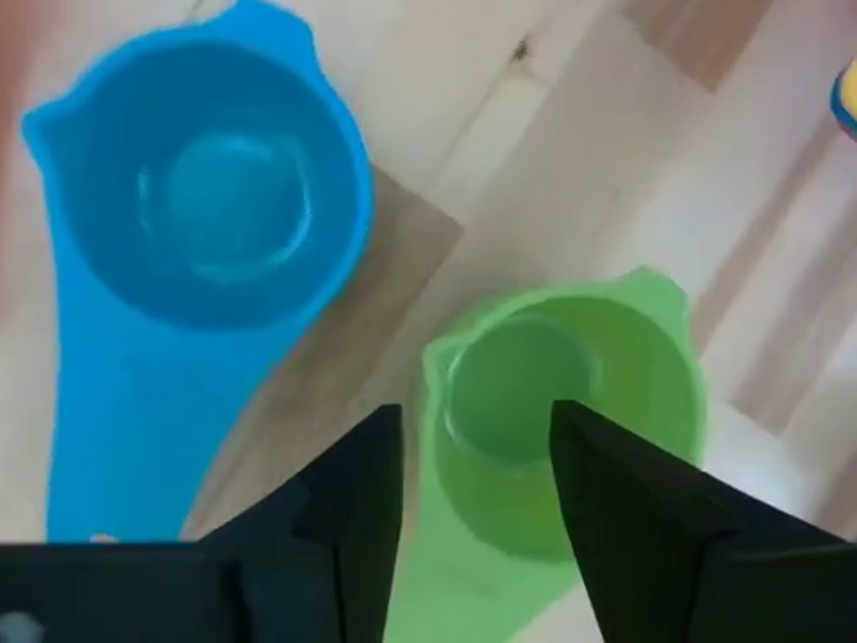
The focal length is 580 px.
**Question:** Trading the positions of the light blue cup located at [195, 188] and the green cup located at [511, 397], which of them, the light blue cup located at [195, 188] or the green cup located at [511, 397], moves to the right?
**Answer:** The light blue cup

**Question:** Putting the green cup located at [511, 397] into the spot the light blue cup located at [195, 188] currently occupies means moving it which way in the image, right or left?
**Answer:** Left

